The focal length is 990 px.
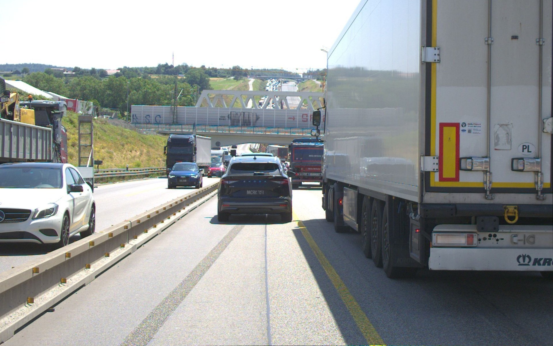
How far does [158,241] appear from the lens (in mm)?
17821

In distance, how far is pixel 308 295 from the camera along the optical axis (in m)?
11.0

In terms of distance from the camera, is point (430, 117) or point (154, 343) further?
point (430, 117)

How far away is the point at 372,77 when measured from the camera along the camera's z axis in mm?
14784

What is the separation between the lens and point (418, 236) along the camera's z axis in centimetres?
1153

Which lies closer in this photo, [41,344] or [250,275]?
[41,344]

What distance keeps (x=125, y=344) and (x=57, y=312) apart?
179 centimetres

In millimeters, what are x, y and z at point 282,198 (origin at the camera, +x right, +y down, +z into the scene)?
(187, 677, 22889)

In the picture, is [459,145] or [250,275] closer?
[459,145]

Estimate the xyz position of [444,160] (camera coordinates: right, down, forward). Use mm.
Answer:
(1547, -85, 8979)

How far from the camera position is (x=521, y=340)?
8442 mm

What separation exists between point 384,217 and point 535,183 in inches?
208

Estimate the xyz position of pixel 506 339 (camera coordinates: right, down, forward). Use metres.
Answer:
(1.99, 1.45, 8.45)

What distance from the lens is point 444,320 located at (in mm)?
9306

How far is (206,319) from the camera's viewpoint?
923 centimetres

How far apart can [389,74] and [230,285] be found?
3424 millimetres

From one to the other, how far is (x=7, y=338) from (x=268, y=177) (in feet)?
50.1

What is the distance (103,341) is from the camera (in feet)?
26.6

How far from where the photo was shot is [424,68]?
984 centimetres

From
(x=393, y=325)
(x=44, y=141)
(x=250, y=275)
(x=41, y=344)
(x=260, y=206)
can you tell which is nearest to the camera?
(x=41, y=344)

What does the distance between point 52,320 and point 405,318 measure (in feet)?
10.9

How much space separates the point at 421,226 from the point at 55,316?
14.7ft

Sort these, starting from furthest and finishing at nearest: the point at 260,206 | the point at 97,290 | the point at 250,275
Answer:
the point at 260,206, the point at 250,275, the point at 97,290
